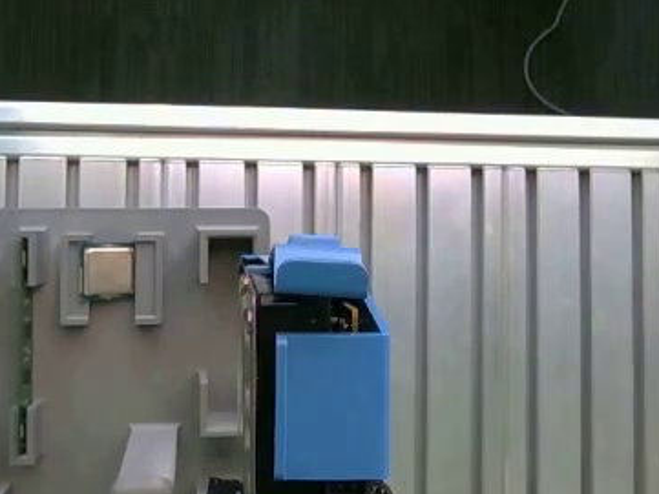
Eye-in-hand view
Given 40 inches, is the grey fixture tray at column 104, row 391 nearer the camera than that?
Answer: Yes.
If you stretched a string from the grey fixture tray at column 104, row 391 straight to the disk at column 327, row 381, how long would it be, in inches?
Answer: approx 15 inches
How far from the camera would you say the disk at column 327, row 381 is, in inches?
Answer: I'd estimate 5 inches.
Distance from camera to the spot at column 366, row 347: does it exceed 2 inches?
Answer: Yes.
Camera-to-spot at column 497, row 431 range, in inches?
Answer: 20 inches.
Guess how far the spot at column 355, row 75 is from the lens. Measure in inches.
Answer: Depth: 52 inches.
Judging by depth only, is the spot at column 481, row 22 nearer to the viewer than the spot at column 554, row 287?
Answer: No.
